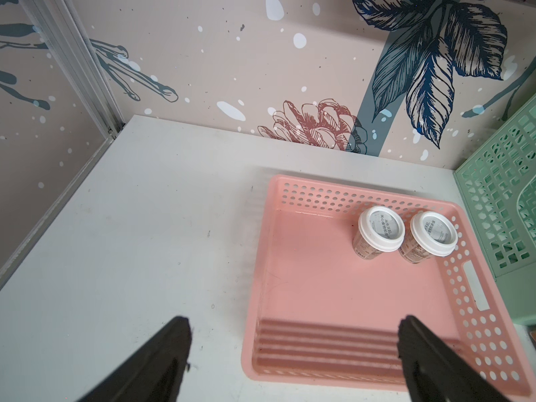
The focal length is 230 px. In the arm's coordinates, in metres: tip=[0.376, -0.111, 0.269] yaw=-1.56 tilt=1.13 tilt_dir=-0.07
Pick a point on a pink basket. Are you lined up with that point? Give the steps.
Pink basket: at (331, 303)
Where the gripper would land if it went straight down: (262, 362)
Error right in the picture ≈ 0.100 m
Error up in the picture ≈ 0.071 m
Picture right, in the arm's axes = (cos(yaw), sin(yaw)) = (cos(-1.56), sin(-1.56)) = (0.011, -1.000)
Picture up, in the arm's axes = (-sin(yaw), cos(yaw)) = (1.000, 0.011)
Move = error right * picture right + error up * picture up = 0.100 * (0.011, -1.000) + 0.071 * (1.000, 0.011) = (0.072, -0.099) m
Goal = tip + move = (0.376, -0.111) + (0.072, -0.099) = (0.448, -0.210) m
Length of the move = sqrt(0.072^2 + (-0.099)^2) = 0.122 m
Lined up (within 0.02 m)? 0.122 >= 0.02, so no
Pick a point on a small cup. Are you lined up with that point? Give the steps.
Small cup: at (380, 228)
Where the gripper would land if it went straight down: (262, 362)
Error right in the picture ≈ 0.170 m
Error up in the picture ≈ 0.163 m
Picture right, in the arm's axes = (cos(yaw), sin(yaw)) = (cos(-1.56), sin(-1.56)) = (0.011, -1.000)
Picture up, in the arm's axes = (-sin(yaw), cos(yaw)) = (1.000, 0.011)
Move = error right * picture right + error up * picture up = 0.170 * (0.011, -1.000) + 0.163 * (1.000, 0.011) = (0.165, -0.168) m
Goal = tip + move = (0.376, -0.111) + (0.165, -0.168) = (0.541, -0.279) m
Length of the move = sqrt(0.165^2 + (-0.168)^2) = 0.235 m
Lined up (within 0.02 m)? 0.235 >= 0.02, so no
